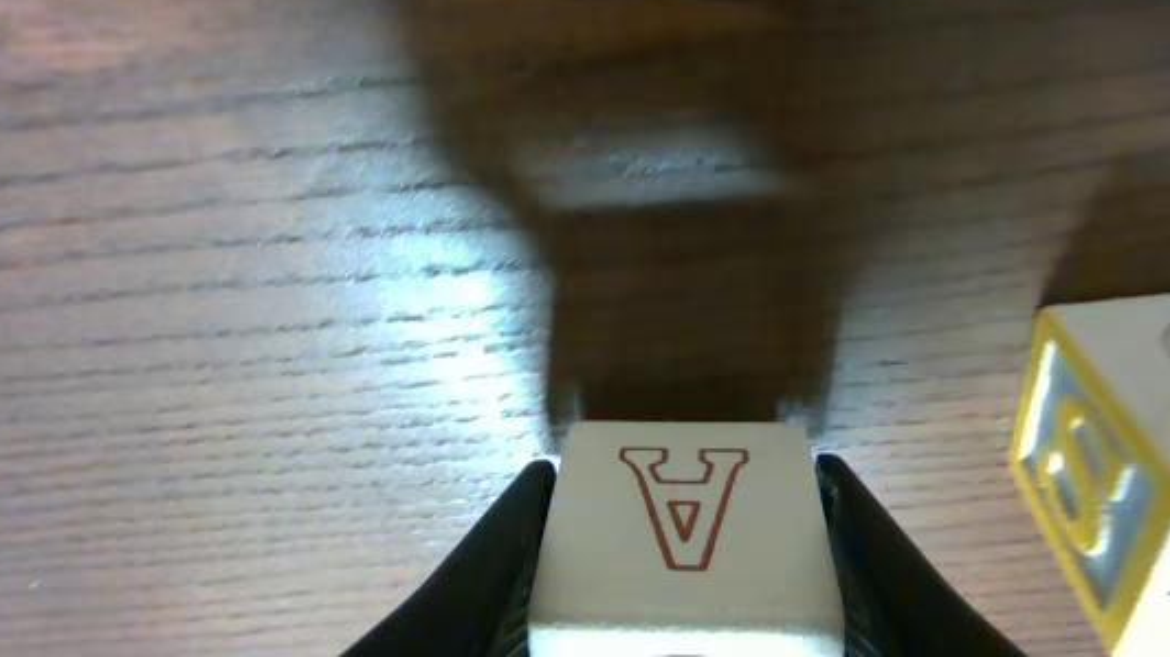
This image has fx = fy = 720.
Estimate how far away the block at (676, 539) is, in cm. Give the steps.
Physical size: about 3.0 cm
Opposite edges: (544, 539), (828, 539)
Size in the image = 828 - 544 = 284 px
Distance = focal length * physical size / size in the image = 720 * 3.0 / 284 = 7.6 cm
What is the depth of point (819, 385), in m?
0.097
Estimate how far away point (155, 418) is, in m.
0.098
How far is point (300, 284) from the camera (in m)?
0.086
